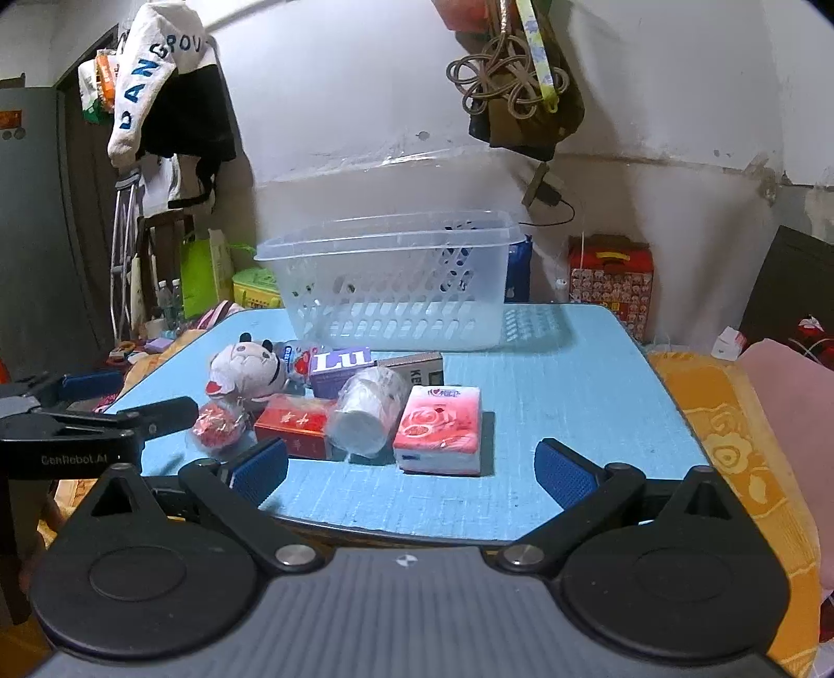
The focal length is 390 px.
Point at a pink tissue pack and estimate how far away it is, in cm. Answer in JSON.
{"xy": [441, 431], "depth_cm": 24.6}
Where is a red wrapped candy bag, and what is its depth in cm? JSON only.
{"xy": [217, 420], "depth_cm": 26.8}
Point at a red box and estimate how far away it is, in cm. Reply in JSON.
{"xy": [295, 425], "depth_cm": 26.6}
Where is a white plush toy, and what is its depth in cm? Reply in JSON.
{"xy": [245, 368], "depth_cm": 30.2}
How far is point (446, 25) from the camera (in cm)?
79.8
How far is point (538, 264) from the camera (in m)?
1.10
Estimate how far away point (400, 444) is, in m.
0.24
